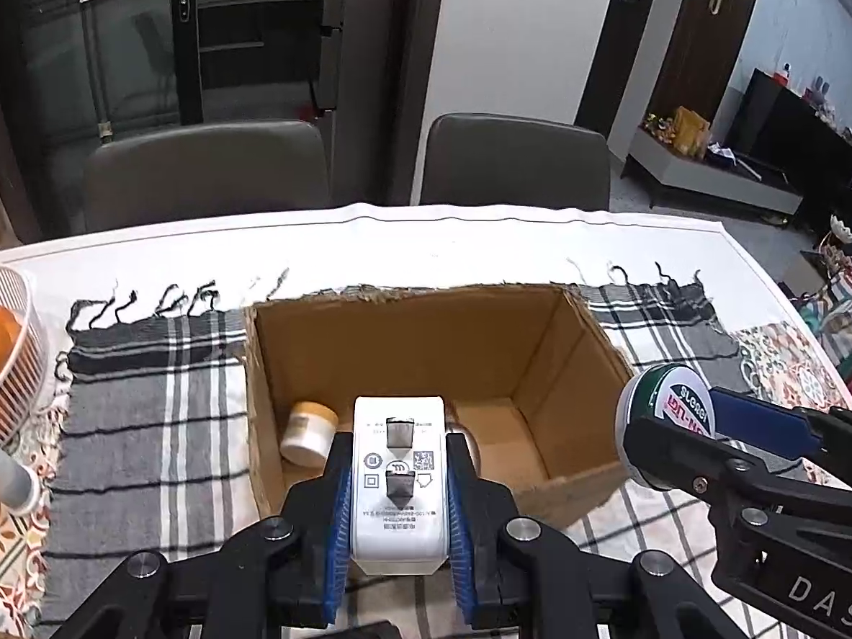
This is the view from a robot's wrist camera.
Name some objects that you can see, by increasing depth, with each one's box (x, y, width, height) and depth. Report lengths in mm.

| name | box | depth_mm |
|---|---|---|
| cardboard box | [246, 285, 386, 242] | 376 |
| gray chair | [84, 121, 245, 111] | 561 |
| gray chair | [420, 113, 191, 97] | 673 |

